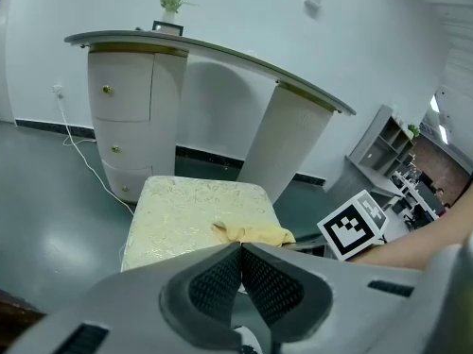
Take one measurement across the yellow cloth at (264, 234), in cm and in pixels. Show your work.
Real size ~ 16.8 cm
Edges: (212, 231), (294, 237)
Size in the image = sqrt((294 - 212)**2 + (237 - 231)**2) = 82 px
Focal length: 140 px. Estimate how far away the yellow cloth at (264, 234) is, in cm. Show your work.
Depth = focal length * real size / size in the image = 140 * 16.8 / 82 = 28.7 cm
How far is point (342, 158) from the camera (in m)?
1.245
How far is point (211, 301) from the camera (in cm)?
6.7
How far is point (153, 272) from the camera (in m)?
0.060
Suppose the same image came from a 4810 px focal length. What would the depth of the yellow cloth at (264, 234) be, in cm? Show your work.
Depth = focal length * real size / size in the image = 4810 * 16.8 / 82 = 985.5 cm
